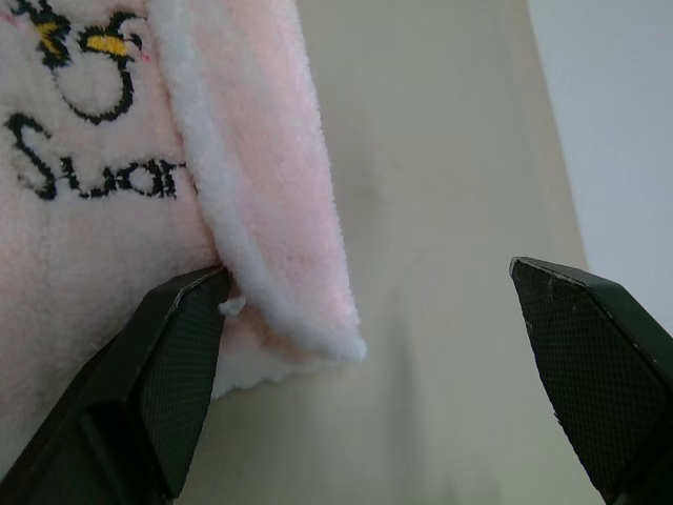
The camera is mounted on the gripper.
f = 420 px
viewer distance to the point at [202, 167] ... 0.095 metres
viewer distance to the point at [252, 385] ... 0.109 metres
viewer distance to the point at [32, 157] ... 0.079 metres
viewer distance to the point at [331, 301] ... 0.115 metres
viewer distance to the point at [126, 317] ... 0.086 metres
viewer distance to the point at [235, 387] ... 0.104 metres
